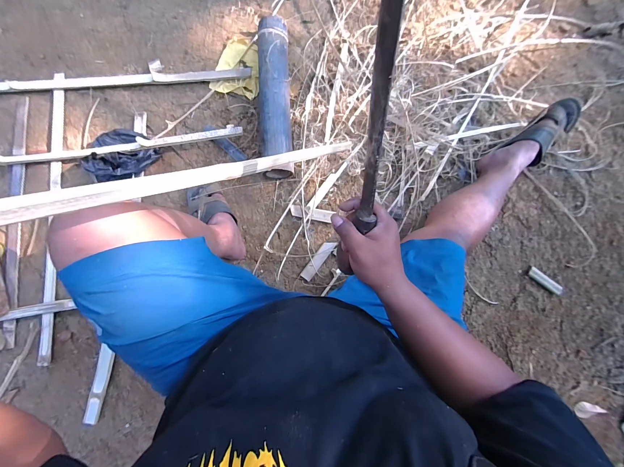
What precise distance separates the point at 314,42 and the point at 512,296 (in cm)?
101.5

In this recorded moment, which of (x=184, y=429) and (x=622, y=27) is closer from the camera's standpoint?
(x=184, y=429)

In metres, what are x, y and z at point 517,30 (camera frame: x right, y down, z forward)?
(0.692, -0.685, 0.924)

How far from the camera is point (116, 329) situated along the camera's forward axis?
35.5 cm

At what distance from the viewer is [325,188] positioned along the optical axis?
2.805 feet

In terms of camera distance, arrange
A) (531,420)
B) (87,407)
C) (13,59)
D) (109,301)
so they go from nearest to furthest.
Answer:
(531,420) < (109,301) < (87,407) < (13,59)

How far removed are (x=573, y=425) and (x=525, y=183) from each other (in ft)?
2.61

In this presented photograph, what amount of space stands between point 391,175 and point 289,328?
0.66 metres

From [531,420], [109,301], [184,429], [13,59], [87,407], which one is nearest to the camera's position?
[184,429]

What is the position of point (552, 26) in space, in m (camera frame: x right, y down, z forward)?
(0.833, -0.715, 0.948)

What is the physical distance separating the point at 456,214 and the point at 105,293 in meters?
0.71

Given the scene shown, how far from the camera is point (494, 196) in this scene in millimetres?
723

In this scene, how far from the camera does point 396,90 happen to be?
34.09 inches

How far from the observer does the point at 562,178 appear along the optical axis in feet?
2.85

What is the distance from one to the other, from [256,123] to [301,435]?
0.86 m

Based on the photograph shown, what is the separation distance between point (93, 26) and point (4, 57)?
303mm

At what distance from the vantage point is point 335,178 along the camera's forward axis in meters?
0.86

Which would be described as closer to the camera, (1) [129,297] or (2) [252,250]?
(1) [129,297]

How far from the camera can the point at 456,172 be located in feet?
2.80

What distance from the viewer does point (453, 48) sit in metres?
0.90

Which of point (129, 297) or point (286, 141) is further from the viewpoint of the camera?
point (286, 141)

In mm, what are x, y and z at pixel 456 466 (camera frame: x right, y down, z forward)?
(98, 158, 185)

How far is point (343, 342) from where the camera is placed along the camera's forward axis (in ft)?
1.00
